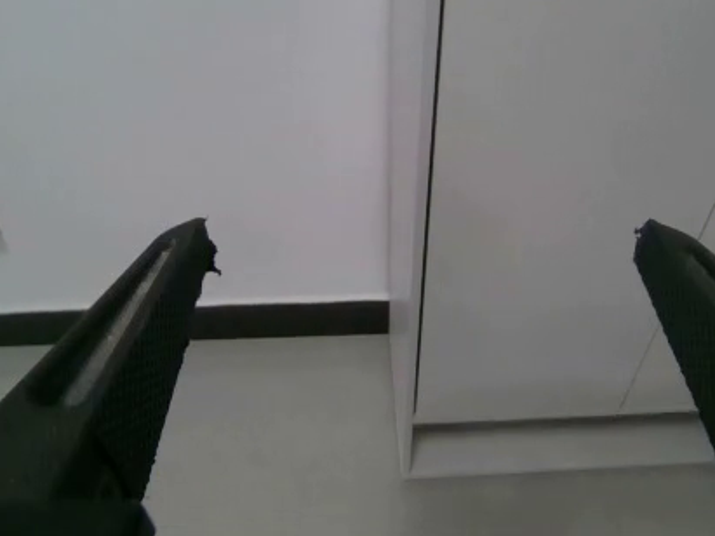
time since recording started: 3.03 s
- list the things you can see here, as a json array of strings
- ["gripper fingers", "white cabinet", "white wall", "dark baseboard", "light grey floor"]
- Kindly provide the distance between point (642, 16) and the cabinet located at (590, 201). Report lengths in cm. Return JSON.
- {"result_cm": 12.9}
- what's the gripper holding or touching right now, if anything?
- the gripper isn't holding or touching anything.
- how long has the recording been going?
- 3.03 s
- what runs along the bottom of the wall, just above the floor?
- a dark baseboard
- Given point (327, 33) and point (447, 244), return the one closer to the camera. Return JSON.
- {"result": "point (447, 244)"}
- What depth would a depth sensor at the camera report for point (642, 16) in cm? Return JSON.
- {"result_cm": 32.3}
- quick check: the cabinet located at (590, 201) or point (16, 268) closer to cam? Return JSON.
- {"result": "cabinet located at (590, 201)"}
